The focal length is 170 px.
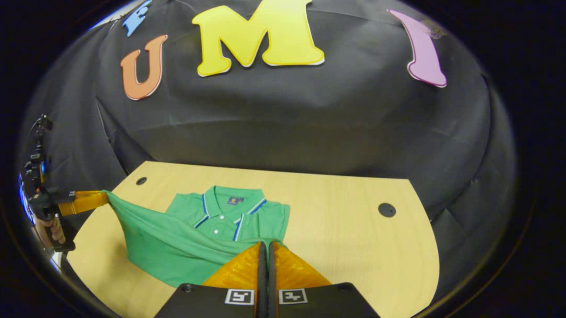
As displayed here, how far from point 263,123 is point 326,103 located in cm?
17.9

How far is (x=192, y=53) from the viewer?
0.35m

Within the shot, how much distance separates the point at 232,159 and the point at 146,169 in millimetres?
467

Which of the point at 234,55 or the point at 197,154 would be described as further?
the point at 197,154

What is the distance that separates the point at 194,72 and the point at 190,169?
40.3 centimetres

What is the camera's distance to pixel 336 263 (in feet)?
0.82

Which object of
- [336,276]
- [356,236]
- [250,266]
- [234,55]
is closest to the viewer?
[250,266]

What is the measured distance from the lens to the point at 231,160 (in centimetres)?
54.6

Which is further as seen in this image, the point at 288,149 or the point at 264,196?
the point at 288,149

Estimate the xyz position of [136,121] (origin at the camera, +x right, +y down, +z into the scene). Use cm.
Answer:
(-60.5, -20.0, 49.1)

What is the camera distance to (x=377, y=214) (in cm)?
35.1

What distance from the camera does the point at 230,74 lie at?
38.6 centimetres

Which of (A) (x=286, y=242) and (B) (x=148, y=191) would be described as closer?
(A) (x=286, y=242)

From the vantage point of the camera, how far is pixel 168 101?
17.47 inches

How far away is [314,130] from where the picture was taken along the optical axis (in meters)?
0.43

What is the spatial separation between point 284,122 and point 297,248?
0.34m

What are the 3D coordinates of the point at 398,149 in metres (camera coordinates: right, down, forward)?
(0.344, -0.038, 0.412)

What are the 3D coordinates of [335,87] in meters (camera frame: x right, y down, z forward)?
(0.129, -0.196, 0.358)

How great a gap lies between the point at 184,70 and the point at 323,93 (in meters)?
0.42

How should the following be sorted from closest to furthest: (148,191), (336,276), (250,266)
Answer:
1. (250,266)
2. (336,276)
3. (148,191)

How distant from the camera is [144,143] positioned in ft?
1.82

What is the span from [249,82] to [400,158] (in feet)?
1.63

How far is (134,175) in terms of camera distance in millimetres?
543
